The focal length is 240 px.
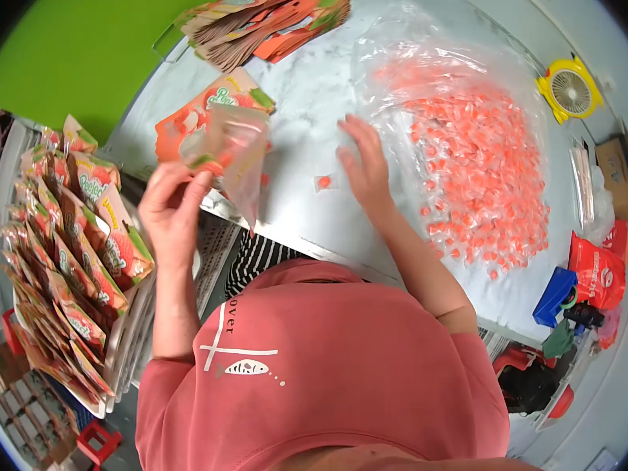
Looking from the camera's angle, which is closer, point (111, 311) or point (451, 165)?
point (111, 311)

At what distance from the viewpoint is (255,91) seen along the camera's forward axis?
42.3 cm

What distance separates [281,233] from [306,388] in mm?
316

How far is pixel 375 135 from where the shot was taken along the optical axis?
1.119 ft

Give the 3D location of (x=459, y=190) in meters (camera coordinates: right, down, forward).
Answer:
(0.305, -0.098, 0.434)

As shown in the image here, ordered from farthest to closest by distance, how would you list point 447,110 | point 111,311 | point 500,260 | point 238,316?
point 500,260, point 447,110, point 111,311, point 238,316

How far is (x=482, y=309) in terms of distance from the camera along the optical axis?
0.504m

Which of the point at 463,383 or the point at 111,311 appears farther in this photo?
the point at 111,311

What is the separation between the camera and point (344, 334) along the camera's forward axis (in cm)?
23.4

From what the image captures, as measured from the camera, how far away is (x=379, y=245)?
0.475 metres

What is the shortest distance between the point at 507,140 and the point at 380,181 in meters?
0.349

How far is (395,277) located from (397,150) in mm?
270

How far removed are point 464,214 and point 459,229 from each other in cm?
4.1

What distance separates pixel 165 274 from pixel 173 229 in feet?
0.214

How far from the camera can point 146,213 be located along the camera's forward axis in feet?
0.686

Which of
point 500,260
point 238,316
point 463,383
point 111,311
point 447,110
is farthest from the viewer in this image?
point 500,260

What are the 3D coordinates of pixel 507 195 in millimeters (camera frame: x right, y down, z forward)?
(431, -94, 406)

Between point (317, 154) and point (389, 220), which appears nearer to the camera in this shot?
point (389, 220)

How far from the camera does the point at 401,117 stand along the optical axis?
0.463 m

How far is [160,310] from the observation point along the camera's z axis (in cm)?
27.1

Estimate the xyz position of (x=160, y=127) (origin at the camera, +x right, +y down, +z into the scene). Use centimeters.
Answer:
(-33.5, -24.0, 41.3)

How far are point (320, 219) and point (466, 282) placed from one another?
0.391m

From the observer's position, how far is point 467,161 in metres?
0.430
